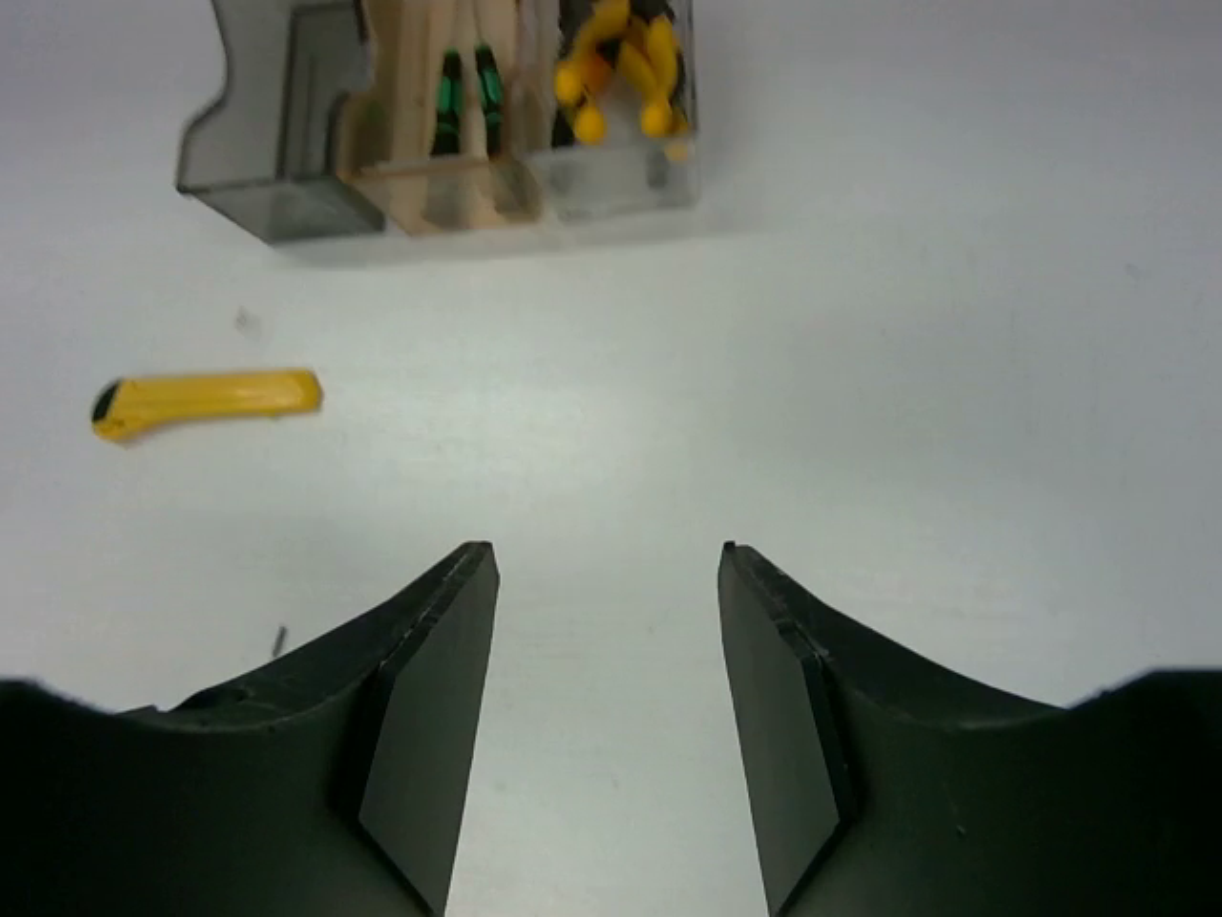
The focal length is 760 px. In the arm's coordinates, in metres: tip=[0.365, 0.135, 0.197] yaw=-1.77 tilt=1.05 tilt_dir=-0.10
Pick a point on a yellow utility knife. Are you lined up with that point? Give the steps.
Yellow utility knife: at (134, 405)
Spot straight below the gripper: (688, 582)
Error right in the picture ≈ -0.290 m
Error up in the picture ≈ 0.092 m
Picture right, in the arm's axes = (cos(yaw), sin(yaw)) = (cos(-1.77), sin(-1.77)) = (-0.198, -0.980)
Picture up, in the arm's axes = (-sin(yaw), cos(yaw)) = (0.980, -0.198)
Move = error right · picture right + error up · picture up = -0.290 · (-0.198, -0.980) + 0.092 · (0.980, -0.198) = (0.148, 0.266) m
Target = tip + move = (0.365, 0.135) + (0.148, 0.266) = (0.513, 0.401) m
Length of the move = √(0.148² + 0.266²) = 0.304 m
Lined up (within 0.02 m)? 0.304 ≥ 0.02, so no
